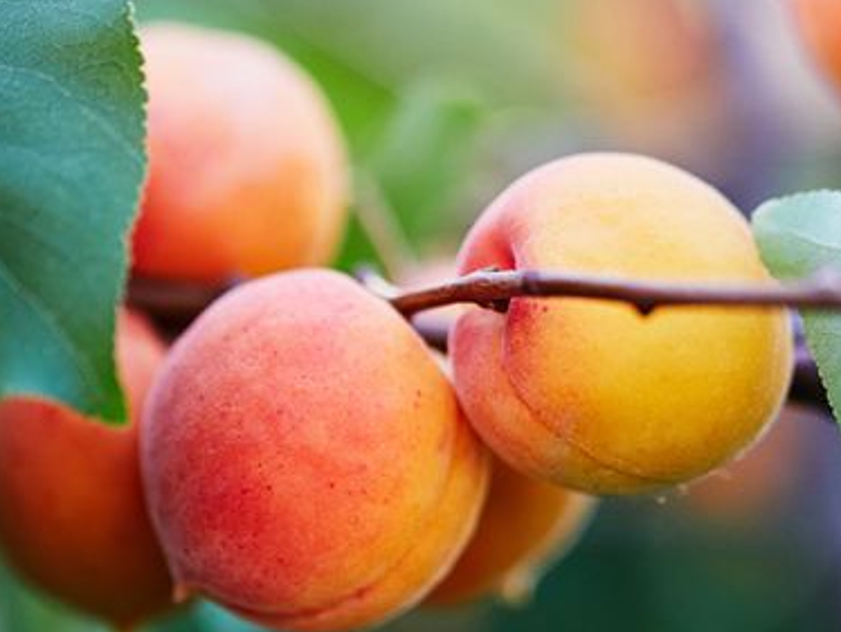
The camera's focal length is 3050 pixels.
[request] is the point at (208, 91) nearer to camera compared to the apricot at (306, 459)
A) No
B) Yes
[reply] A
[request] Is distance camera to the yellow apricot at (606, 349) smaller than 30 in?
A) Yes
B) No
[reply] A
[request] Report the depth value at the apricot cluster.
A) 16 in
B) 27 in
[reply] A
[request] depth from camera for the point at (61, 430)
A) 37 in
B) 18 in
[reply] B
[request] What's the difference between how far the point at (156, 237) is and how far the brown branch at (621, 291) is from the camera?
A) 2 in
B) 4 in
C) 10 in
D) 6 in
[reply] B
[request] distance from camera to the point at (486, 358)?
A) 8 in
B) 16 in
[reply] B
[request] Could you work out the distance between the brown branch at (621, 291) and the apricot cluster at (354, 390)? Roughly is fine.
[reply] 2 in
